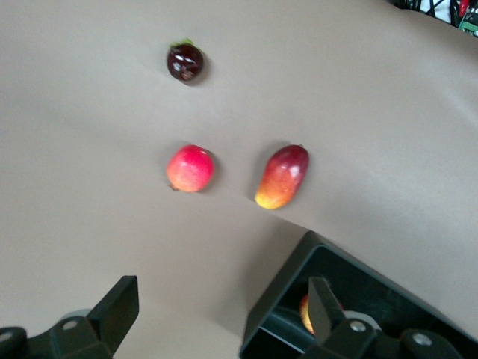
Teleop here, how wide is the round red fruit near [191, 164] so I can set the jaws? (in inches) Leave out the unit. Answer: 3
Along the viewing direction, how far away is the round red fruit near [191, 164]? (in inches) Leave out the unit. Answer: 18
